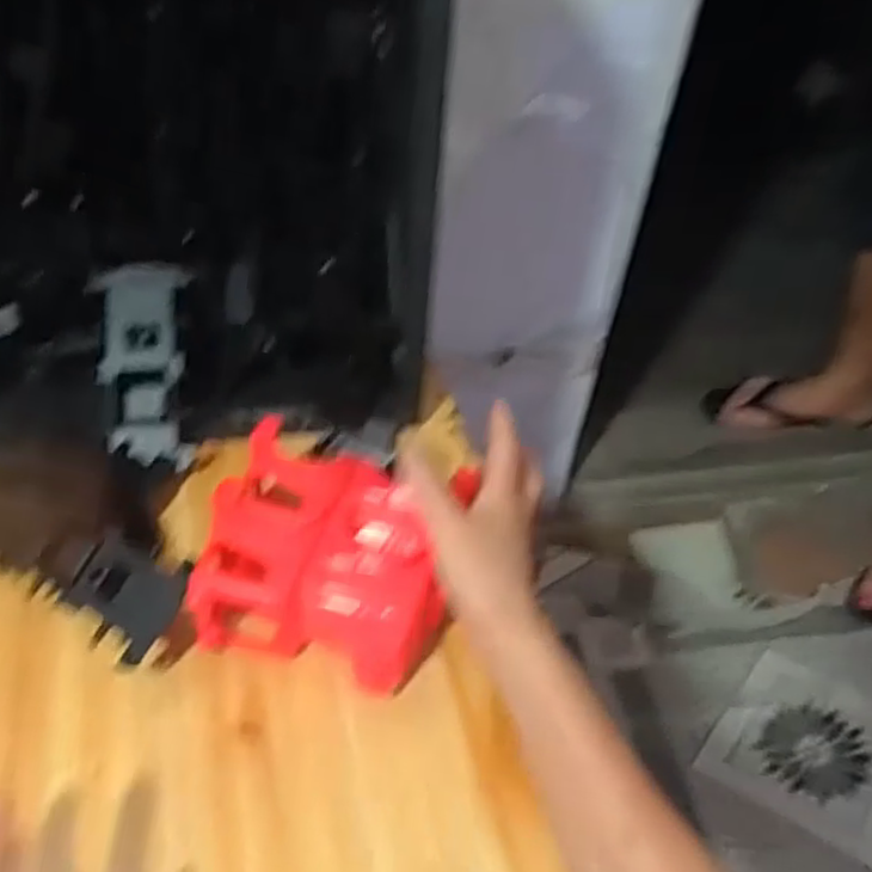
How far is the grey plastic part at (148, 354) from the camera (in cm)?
63.4
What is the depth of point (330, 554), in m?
0.508
